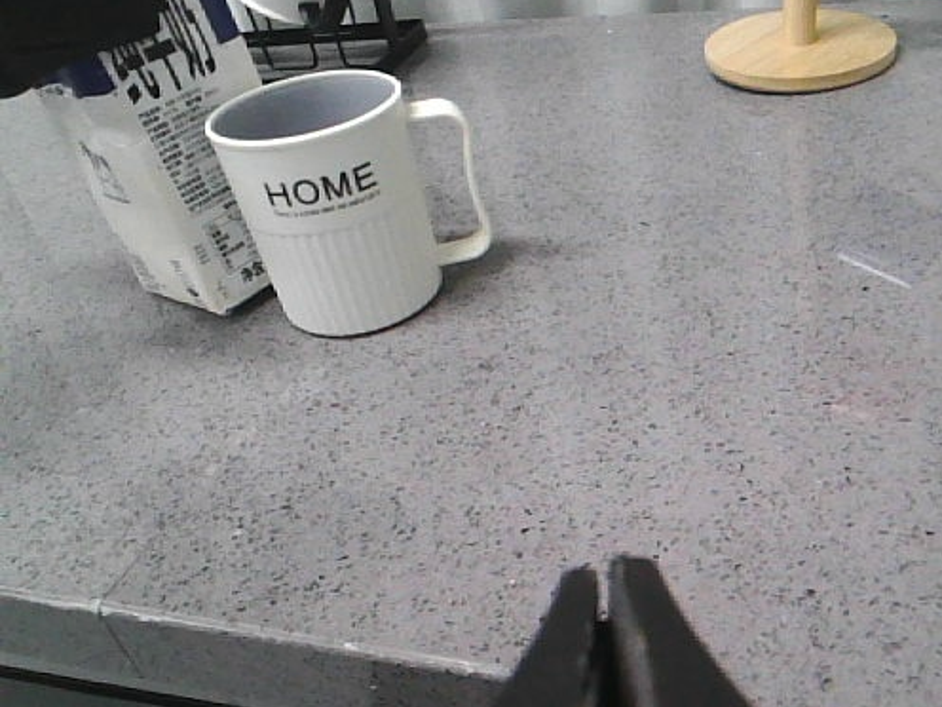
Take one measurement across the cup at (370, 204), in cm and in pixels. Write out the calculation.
Physical size ~ 11.6 cm
Endpoints: (313, 74), (417, 310)
Size in pixels = sqrt((417 - 313)**2 + (310 - 74)**2) = 258 px
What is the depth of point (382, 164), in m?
0.391
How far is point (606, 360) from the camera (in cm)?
39.0
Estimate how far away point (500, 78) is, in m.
0.695
